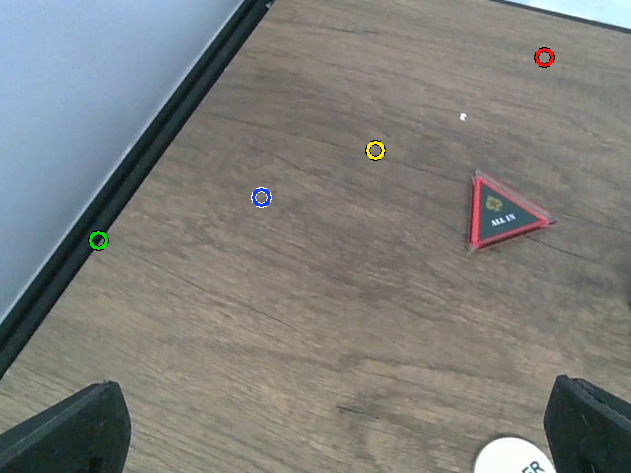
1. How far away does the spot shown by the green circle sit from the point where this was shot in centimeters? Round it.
roughly 35 cm
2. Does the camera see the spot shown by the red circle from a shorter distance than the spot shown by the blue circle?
nope
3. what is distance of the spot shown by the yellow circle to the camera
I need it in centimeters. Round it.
roughly 37 cm
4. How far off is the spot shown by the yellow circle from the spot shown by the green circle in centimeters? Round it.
roughly 23 cm
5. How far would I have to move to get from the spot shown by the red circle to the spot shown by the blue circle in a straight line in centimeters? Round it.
roughly 29 cm
